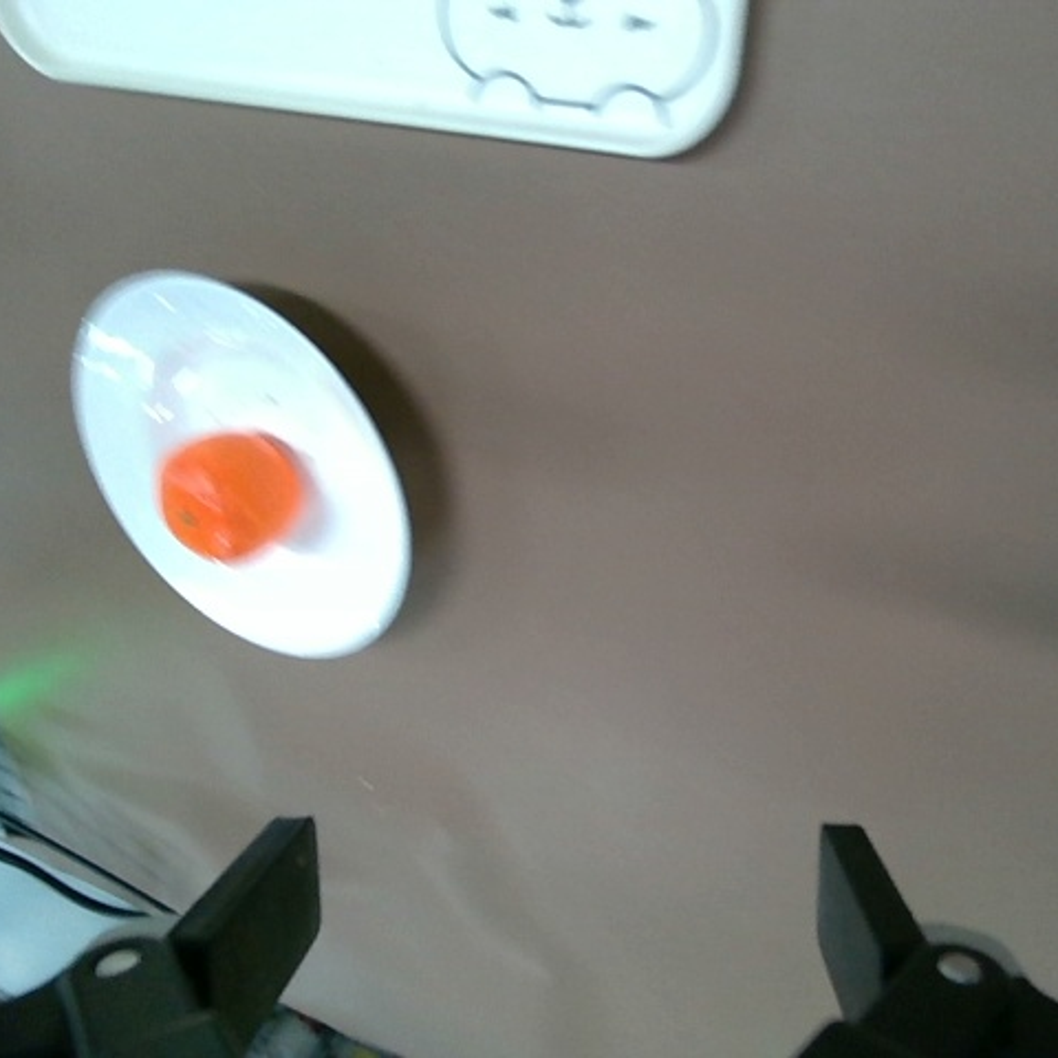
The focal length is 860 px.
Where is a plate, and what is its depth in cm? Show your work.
Location: (181, 358)
Edges: (103, 292), (377, 635)
Apparent size = sqrt((377 - 103)^2 + (635 - 292)^2) = 439 px
Real size: about 23.2 cm
Distance from the camera = focal length * real size / apparent size = 860 * 23.2 / 439 = 45.4 cm
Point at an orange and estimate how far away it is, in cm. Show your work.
Location: (232, 486)
Edges: (169, 524), (293, 462)
Apparent size = sqrt((293 - 169)^2 + (524 - 462)^2) = 139 px
Real size: about 7.4 cm
Distance from the camera = focal length * real size / apparent size = 860 * 7.4 / 139 = 45.8 cm
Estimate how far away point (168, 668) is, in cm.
62.7
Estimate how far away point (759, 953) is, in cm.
51.4
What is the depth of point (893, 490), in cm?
35.9
